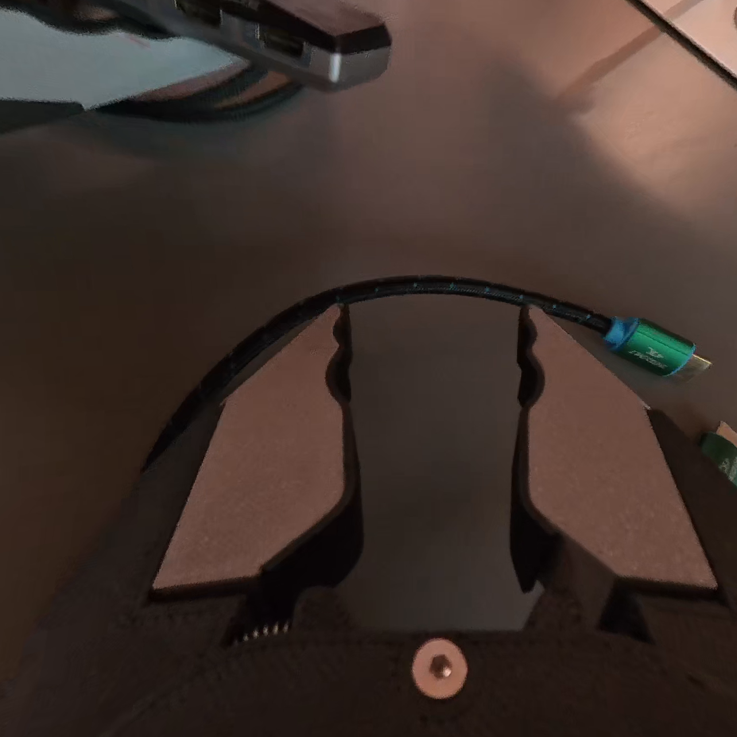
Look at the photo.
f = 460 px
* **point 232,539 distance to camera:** 7.2 cm.
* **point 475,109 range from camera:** 23.3 cm.
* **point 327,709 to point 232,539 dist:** 2.9 cm.
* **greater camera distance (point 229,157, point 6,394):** Point 229,157.
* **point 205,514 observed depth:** 7.6 cm.
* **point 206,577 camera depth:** 6.7 cm.
